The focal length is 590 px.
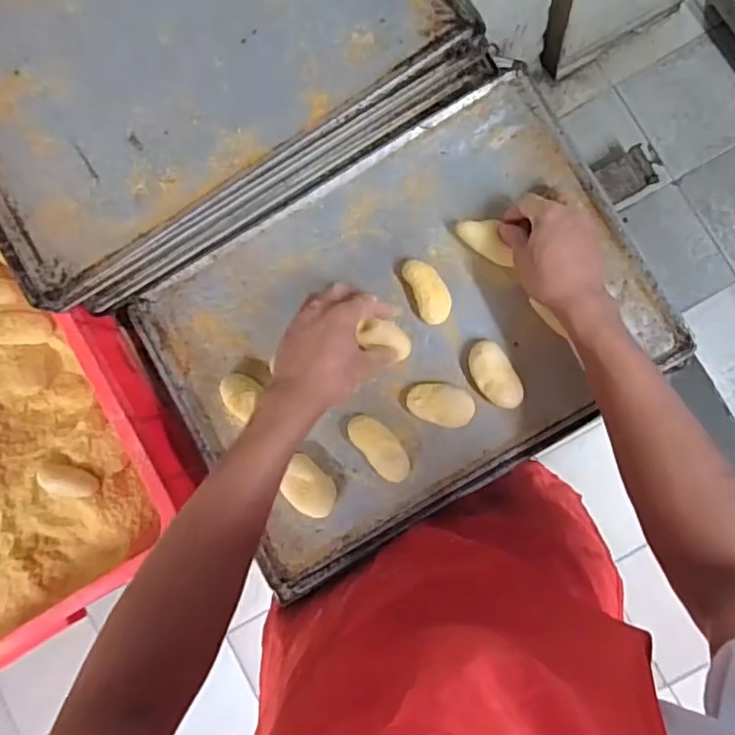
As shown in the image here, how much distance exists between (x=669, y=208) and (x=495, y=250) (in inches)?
40.68

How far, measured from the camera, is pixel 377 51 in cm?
50.8

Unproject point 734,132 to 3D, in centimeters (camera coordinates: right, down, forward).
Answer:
(92.9, -59.8, 135.9)

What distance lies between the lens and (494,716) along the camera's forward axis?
0.241m

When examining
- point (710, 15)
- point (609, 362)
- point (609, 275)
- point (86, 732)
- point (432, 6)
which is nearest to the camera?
point (86, 732)

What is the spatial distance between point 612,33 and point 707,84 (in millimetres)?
282

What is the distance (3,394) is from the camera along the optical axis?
692 mm

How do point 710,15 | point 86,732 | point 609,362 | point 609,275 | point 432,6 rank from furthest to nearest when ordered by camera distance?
1. point 710,15
2. point 609,275
3. point 432,6
4. point 609,362
5. point 86,732

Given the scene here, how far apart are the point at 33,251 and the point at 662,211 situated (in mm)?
1319

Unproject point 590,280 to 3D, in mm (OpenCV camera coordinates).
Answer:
(186, -74, 470)

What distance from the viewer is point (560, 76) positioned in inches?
56.18

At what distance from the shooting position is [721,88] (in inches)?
53.93

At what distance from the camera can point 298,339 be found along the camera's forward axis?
20.00 inches

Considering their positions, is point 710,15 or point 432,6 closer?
point 432,6

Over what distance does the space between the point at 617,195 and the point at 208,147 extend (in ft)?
3.712

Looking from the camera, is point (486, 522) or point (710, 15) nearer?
point (486, 522)

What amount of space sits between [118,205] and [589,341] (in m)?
0.437

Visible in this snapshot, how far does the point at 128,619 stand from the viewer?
1.359 feet

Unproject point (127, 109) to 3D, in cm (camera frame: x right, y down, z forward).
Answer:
(-21.9, -24.0, 55.6)

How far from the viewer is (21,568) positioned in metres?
0.664

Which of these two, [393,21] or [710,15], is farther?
[710,15]

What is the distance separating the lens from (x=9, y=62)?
576 millimetres

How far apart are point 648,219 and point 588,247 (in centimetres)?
106.1
